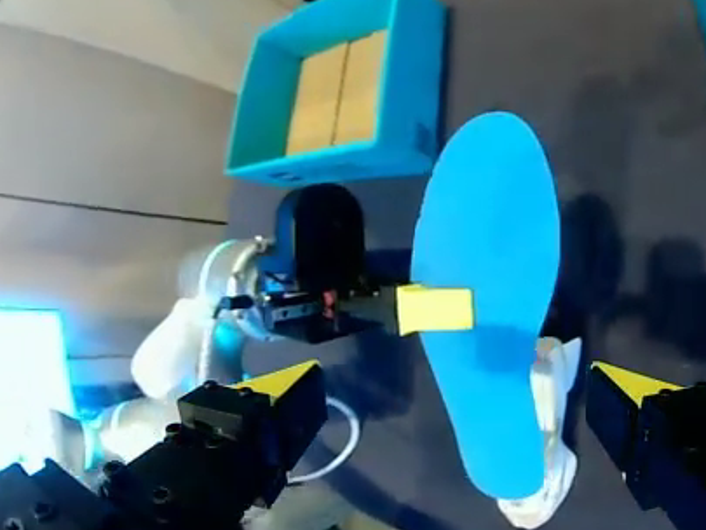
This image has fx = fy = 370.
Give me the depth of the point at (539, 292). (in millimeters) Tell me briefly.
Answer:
Roughly 164mm.
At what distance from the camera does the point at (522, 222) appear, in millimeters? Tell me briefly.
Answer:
I'd say 169mm.
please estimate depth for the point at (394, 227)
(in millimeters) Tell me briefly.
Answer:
I'd estimate 562mm.
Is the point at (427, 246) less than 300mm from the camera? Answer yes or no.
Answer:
yes
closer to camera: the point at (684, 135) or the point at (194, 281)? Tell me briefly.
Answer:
It looks like the point at (684, 135) is nearer.
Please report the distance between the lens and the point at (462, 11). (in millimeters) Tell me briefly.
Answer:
It's roughly 482mm from the lens.
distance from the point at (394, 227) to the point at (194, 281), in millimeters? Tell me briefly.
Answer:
Straight line: 1688mm.
